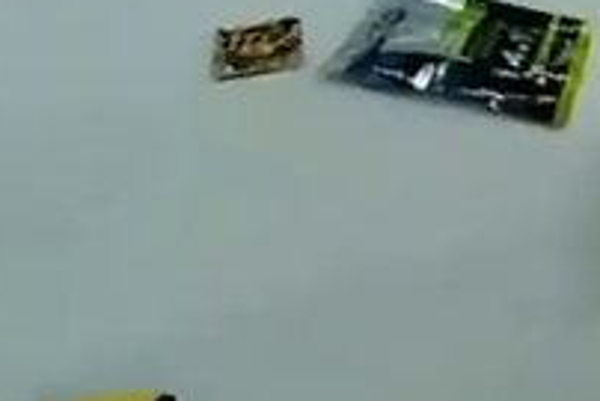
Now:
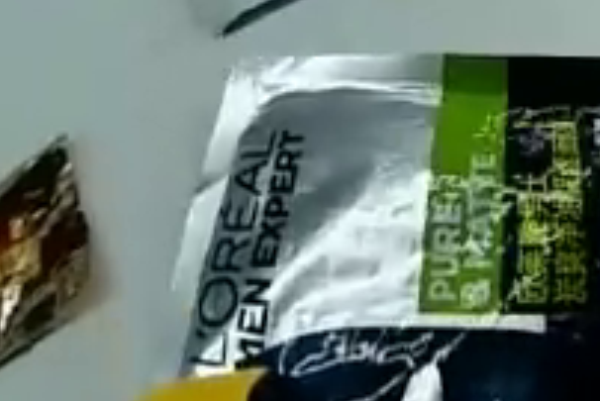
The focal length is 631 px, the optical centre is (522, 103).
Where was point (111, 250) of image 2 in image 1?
[308, 53]
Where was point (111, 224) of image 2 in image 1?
[310, 45]
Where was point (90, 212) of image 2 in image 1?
[303, 40]
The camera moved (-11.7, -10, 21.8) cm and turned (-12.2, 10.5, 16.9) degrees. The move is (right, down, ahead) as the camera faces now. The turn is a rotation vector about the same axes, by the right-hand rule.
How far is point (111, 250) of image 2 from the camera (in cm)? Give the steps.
Match in image 1: (308, 53)
Lens distortion: too large to triangulate
Estimated depth ≈ 14.0 cm
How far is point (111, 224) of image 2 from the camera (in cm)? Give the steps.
Match in image 1: (310, 45)
Lens distortion: too large to triangulate
Estimated depth ≈ 14.5 cm
